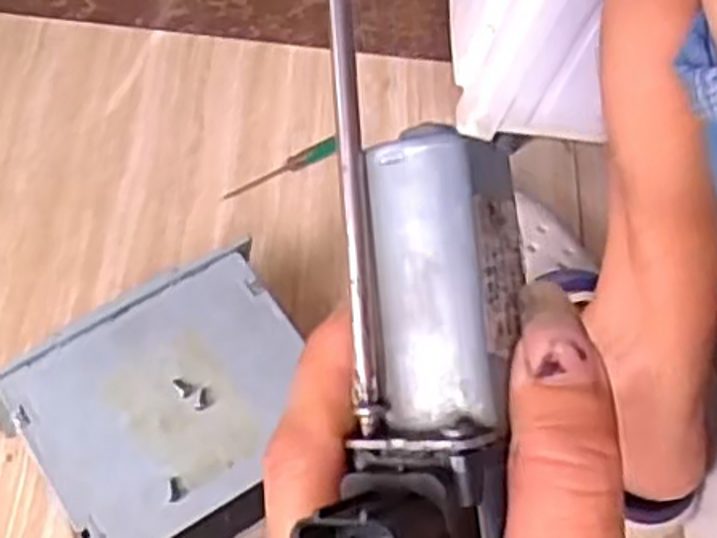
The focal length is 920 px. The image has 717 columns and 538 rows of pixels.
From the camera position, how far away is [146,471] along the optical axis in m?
0.50

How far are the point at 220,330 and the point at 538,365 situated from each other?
368 mm

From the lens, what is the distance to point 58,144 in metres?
0.69

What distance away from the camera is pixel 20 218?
633mm

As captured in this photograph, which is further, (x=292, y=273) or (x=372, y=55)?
(x=372, y=55)

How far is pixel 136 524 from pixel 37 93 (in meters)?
0.37

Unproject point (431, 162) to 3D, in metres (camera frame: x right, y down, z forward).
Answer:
(0.015, -0.022, 0.200)

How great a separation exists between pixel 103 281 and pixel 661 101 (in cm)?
37.9

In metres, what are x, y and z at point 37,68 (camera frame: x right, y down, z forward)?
(-0.254, -0.161, 0.698)

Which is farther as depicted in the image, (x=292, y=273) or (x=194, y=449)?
(x=292, y=273)

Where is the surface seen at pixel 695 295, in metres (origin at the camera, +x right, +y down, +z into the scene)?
(0.176, 0.014, 0.536)

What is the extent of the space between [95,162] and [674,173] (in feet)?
1.31

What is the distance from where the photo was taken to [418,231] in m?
0.20

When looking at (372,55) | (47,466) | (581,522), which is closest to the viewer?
(581,522)

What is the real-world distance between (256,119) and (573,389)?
55.7cm

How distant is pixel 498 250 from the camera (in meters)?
0.21

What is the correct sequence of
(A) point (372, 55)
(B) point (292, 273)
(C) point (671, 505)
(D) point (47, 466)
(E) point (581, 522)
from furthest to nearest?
(A) point (372, 55), (B) point (292, 273), (C) point (671, 505), (D) point (47, 466), (E) point (581, 522)

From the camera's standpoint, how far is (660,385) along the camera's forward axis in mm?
564

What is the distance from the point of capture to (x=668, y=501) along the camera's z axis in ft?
2.02

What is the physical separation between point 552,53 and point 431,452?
1.769 ft

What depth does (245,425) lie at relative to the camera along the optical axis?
1.738ft

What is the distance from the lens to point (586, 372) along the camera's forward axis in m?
0.20

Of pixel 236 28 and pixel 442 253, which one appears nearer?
pixel 442 253
